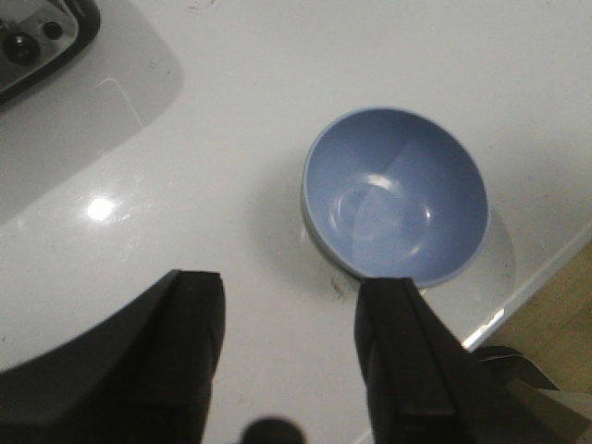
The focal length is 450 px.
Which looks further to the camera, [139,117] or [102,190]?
[139,117]

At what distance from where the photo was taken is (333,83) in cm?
42.6

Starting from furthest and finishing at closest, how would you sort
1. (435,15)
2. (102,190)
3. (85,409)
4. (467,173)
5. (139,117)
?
(435,15), (139,117), (102,190), (467,173), (85,409)

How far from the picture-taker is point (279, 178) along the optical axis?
0.393 m

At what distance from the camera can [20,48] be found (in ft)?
1.254

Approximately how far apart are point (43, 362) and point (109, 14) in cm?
46.3

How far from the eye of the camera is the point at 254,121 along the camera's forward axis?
1.357ft

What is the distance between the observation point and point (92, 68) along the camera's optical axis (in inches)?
17.19

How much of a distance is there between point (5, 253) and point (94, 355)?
36.0 centimetres

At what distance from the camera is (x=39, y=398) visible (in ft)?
0.214

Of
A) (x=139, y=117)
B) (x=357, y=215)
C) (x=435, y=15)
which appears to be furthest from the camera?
(x=435, y=15)

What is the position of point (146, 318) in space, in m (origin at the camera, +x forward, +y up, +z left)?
(0.089, -0.023, 0.029)

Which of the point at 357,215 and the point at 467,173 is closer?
the point at 467,173

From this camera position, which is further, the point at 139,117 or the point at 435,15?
the point at 435,15

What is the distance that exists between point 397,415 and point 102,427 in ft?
0.151

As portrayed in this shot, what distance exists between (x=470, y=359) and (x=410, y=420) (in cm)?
1.8

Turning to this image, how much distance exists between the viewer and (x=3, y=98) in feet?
1.317

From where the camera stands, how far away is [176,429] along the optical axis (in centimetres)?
7.7

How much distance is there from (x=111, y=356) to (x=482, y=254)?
34.4 cm

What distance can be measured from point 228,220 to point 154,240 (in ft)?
0.205

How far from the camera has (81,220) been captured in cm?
38.2

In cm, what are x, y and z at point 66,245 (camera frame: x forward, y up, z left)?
(37.5, -3.6, 18.9)

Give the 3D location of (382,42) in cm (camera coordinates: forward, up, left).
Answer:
(44.2, 15.4, -8.3)
